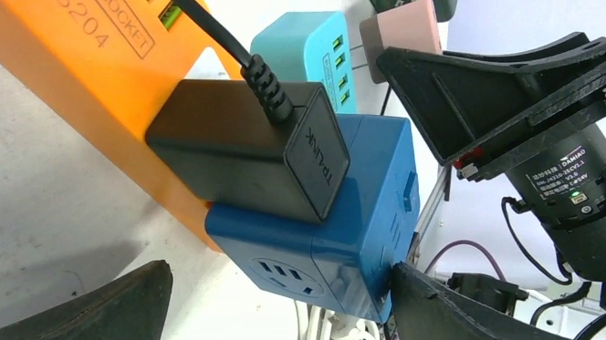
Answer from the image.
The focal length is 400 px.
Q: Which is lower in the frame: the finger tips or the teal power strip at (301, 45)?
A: the finger tips
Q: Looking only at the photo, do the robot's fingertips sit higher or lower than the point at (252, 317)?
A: higher
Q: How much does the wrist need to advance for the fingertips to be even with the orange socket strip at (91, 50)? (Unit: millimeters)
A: roughly 12 millimeters
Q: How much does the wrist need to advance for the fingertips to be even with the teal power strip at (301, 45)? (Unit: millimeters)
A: roughly 98 millimeters
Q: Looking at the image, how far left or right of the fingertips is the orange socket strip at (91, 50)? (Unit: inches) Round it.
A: left: 2 inches
